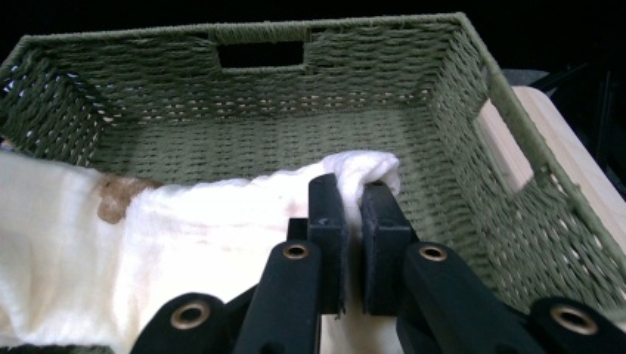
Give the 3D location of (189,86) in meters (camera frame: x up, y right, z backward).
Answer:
(0.092, -0.125, -0.325)

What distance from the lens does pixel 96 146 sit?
1.119ft

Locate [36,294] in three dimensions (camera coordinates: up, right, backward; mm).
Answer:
(-32, -74, -86)

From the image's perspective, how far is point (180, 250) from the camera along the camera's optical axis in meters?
0.10

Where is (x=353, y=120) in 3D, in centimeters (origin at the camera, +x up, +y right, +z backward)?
(6.6, 4.8, -37.6)

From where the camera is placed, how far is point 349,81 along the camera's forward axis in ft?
1.13

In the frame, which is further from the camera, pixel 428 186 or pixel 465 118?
pixel 428 186

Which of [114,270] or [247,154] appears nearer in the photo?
[114,270]

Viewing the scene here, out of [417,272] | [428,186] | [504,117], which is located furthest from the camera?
[428,186]

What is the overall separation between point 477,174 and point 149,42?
312 millimetres

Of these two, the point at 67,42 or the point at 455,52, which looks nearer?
the point at 67,42

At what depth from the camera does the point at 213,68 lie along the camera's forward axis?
0.31 m

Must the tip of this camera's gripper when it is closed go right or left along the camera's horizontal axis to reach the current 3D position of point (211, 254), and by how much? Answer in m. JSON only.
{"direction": "left", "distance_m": 0.038}

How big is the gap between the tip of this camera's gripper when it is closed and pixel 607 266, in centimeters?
16.8

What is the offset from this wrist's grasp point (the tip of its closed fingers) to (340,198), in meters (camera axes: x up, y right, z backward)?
(0.001, -0.002, 0.029)

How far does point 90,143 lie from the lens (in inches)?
13.16

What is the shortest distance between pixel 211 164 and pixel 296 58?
15.5cm

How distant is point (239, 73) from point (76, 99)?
161 millimetres

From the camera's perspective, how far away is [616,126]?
1.04m

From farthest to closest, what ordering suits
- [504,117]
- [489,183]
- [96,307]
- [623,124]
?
1. [623,124]
2. [489,183]
3. [504,117]
4. [96,307]

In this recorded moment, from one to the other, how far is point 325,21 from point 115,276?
262 millimetres

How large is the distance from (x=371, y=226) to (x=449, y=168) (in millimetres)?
296

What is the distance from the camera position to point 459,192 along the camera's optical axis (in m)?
0.32

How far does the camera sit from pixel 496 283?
265 mm

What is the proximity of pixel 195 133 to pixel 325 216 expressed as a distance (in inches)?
12.58

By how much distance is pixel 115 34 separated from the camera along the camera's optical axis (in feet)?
0.88

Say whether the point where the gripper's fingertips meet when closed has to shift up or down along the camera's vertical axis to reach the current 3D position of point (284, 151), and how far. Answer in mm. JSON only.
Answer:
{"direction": "up", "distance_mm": 34}
